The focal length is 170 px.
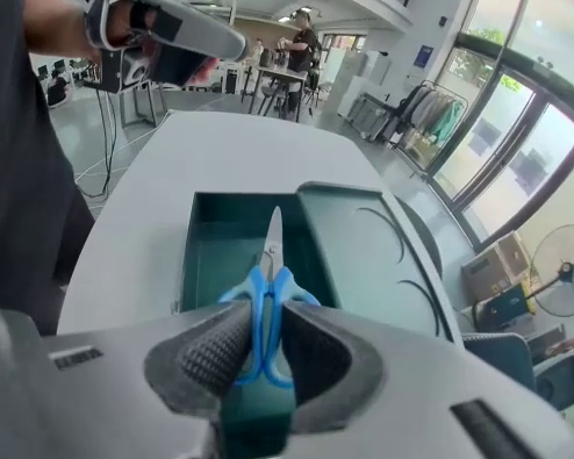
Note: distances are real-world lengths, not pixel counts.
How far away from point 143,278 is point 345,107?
489.2 cm

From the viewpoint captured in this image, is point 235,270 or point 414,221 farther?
point 414,221

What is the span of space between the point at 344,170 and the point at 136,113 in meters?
2.818

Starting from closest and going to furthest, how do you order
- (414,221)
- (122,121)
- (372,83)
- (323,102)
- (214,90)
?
1. (414,221)
2. (122,121)
3. (214,90)
4. (372,83)
5. (323,102)

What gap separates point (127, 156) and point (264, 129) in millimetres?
1649

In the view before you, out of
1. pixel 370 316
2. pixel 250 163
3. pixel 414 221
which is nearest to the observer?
pixel 370 316

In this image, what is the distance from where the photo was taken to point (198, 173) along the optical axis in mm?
276

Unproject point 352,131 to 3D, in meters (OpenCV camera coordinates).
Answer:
(1.388, -1.968, 3.201)

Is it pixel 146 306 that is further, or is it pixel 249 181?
pixel 249 181

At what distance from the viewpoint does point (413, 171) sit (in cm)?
292.7

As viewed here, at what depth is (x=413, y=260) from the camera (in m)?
0.204

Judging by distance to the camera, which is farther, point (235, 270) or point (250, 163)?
point (250, 163)

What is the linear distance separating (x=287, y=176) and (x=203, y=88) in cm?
377.2

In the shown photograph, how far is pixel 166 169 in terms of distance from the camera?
0.851 ft

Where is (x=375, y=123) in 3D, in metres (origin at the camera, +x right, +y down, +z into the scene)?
(1.782, -2.010, 2.908)

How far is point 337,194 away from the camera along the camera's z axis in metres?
0.227

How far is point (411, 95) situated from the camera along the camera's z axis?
88.50 inches

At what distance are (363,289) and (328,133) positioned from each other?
0.556m

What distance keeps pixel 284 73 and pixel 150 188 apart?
210.0 cm

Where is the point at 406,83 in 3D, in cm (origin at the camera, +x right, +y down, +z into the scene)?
(246.4, -280.6, 246.2)

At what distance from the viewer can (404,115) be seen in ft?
8.133

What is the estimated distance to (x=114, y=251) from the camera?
0.159 meters

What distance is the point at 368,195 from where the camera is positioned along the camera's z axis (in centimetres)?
24.7
